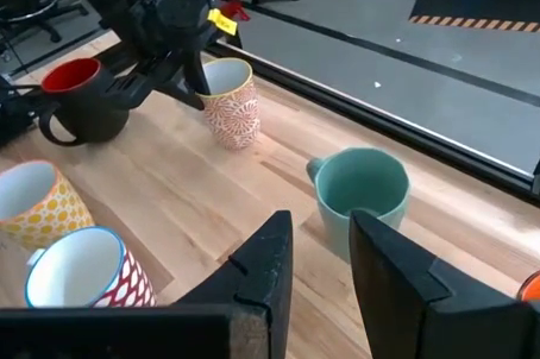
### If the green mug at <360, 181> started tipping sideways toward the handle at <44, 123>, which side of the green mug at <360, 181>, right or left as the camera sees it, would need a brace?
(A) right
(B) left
B

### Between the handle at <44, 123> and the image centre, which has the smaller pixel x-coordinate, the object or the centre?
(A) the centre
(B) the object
B

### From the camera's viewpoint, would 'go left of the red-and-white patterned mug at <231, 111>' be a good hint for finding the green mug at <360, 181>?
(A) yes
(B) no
B

